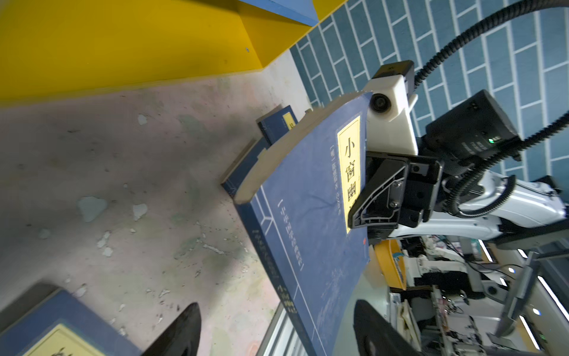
Give the 3D distance separating the spot at (256,173) and the spot at (57,32). 23.6cm
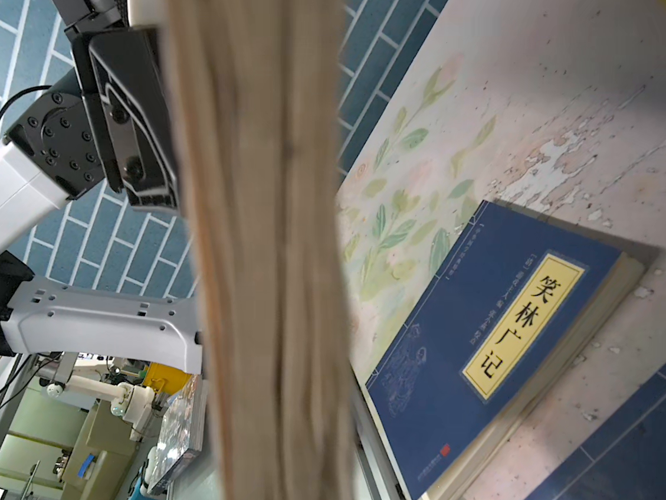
Give the 3D distance separating the spot at (628,467) and the spot at (522,177). 20.2cm
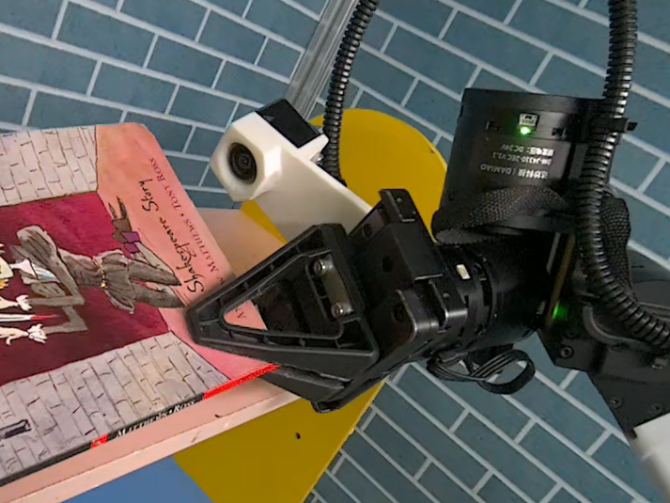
Give the 3D distance separating the spot at (434,351) and the spot at (171,42). 52.8cm
